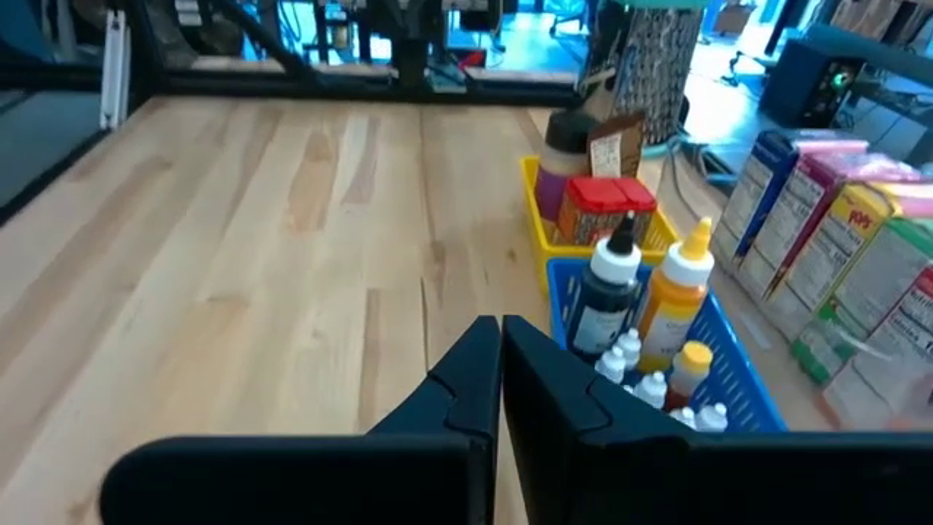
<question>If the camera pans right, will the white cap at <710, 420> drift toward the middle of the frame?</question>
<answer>yes</answer>
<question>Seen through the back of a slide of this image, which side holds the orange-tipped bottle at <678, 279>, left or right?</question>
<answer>left</answer>
